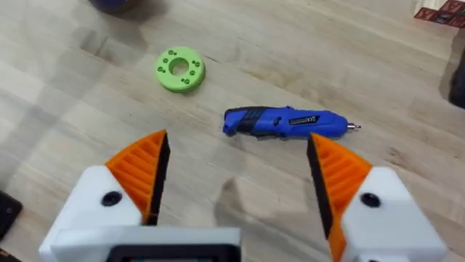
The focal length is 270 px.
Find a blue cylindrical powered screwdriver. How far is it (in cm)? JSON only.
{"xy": [285, 122], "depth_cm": 42.7}
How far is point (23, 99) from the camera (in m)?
0.50
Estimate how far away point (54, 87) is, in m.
0.51
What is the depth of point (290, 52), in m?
0.51
